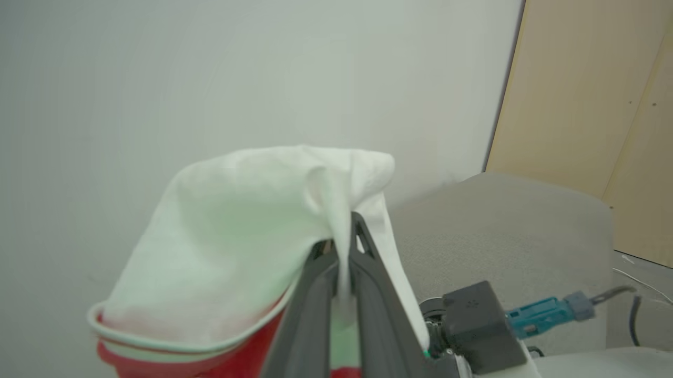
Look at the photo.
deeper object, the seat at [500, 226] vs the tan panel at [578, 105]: the tan panel
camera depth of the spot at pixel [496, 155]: 1.395 m
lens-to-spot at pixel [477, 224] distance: 0.720 m
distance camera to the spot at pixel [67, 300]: 0.400 m
